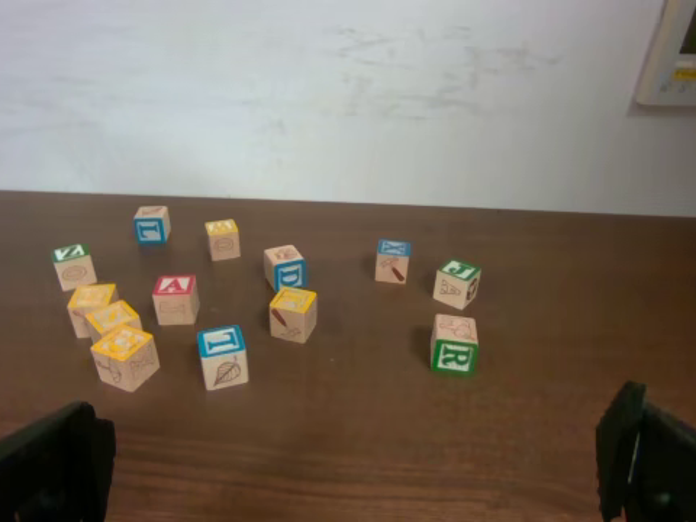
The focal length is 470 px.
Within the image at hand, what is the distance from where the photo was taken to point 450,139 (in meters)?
0.58

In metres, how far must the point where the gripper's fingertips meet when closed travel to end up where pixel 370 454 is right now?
0.21

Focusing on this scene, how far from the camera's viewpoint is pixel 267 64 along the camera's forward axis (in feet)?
1.77

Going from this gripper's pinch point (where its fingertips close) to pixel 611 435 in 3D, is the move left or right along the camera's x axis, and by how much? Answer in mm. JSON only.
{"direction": "right", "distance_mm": 54}

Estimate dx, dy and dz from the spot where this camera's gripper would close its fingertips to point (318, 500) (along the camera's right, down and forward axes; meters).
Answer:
(-0.013, 0.099, 0.166)

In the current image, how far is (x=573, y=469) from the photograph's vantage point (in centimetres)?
28.8

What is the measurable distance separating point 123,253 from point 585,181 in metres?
0.56

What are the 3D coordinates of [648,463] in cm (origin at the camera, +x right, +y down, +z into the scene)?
(5.1, 3.4, 8.0)

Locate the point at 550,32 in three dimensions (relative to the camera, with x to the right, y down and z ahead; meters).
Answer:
(0.220, -0.250, 0.518)

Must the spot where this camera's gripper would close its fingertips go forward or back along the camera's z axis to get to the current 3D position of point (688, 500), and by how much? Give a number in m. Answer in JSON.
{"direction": "back", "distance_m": 0.023}

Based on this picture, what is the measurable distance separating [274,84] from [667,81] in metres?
0.44

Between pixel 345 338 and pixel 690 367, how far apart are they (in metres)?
0.27

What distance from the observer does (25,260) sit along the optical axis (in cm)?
46.7

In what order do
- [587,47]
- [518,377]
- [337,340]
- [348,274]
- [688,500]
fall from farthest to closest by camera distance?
[587,47] > [348,274] > [337,340] > [518,377] > [688,500]

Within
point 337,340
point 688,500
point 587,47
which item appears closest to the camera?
point 688,500

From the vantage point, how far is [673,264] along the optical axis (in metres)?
0.52

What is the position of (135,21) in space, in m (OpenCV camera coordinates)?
(-0.240, -0.271, 0.517)

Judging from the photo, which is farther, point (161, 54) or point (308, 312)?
point (161, 54)

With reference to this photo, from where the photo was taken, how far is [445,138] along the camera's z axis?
1.900 feet

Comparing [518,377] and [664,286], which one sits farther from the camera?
[664,286]

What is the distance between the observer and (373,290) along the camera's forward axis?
1.465 ft

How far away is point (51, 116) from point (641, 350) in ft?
2.25

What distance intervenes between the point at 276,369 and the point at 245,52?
1.226 ft

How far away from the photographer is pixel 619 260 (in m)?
0.52

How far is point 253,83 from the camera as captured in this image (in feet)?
1.80

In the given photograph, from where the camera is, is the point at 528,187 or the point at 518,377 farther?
the point at 528,187

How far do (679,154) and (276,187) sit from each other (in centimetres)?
50.1
